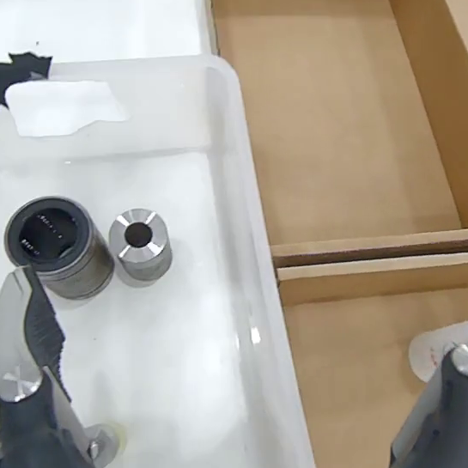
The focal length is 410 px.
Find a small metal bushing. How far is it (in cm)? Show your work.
Pixel: (136, 237)
Opposite edges: (112, 252), (168, 238)
Size in pixels = sqrt((168 - 112)^2 + (252 - 238)^2) = 58 px
Physical size: about 3.7 cm
Depth = focal length * physical size / size in pixels = 410 * 3.7 / 58 = 26.2 cm
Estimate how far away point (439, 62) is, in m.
0.382
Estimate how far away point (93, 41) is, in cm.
38.4
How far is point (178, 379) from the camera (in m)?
0.297
